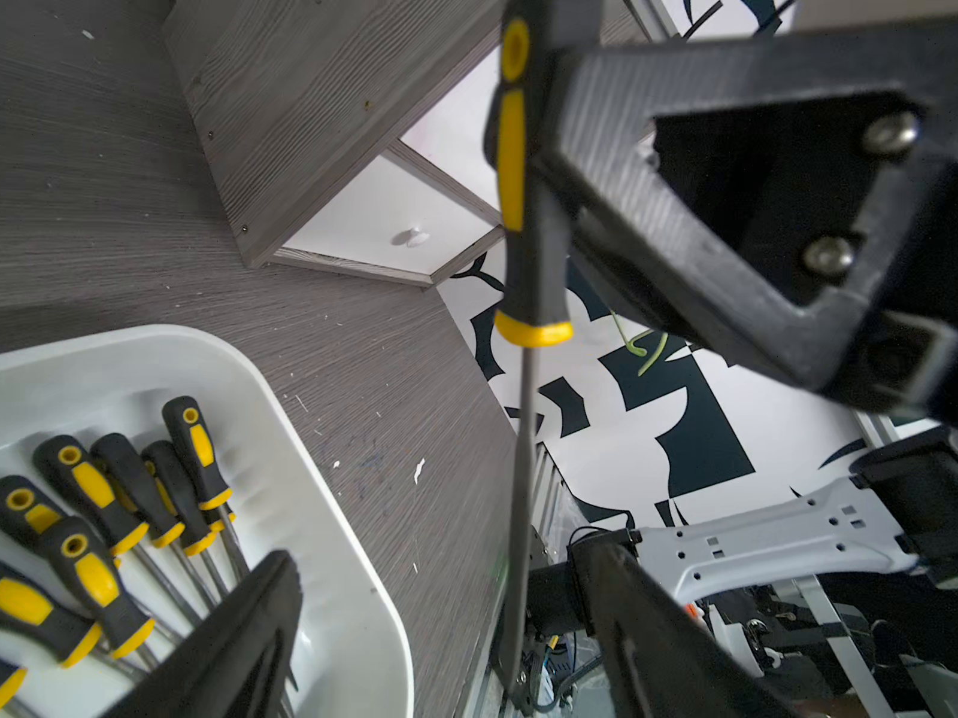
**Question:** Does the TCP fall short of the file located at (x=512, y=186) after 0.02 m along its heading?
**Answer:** No.

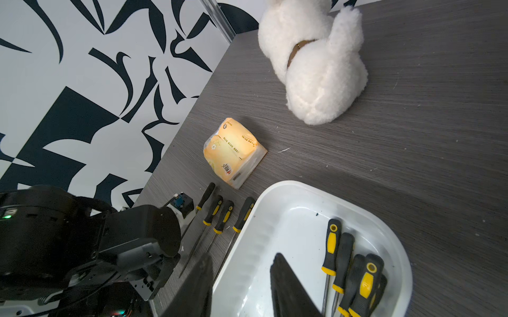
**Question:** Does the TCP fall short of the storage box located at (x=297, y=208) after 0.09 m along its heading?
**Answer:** Yes.

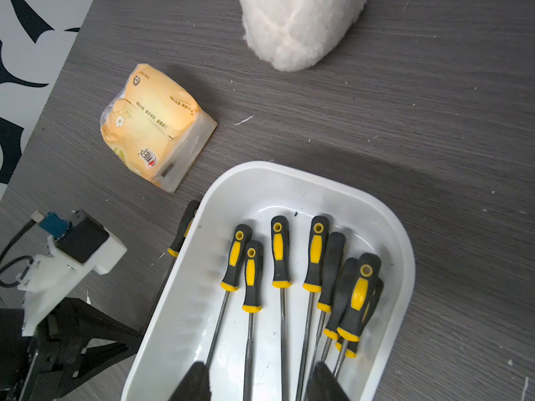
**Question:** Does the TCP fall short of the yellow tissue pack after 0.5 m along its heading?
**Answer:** No.

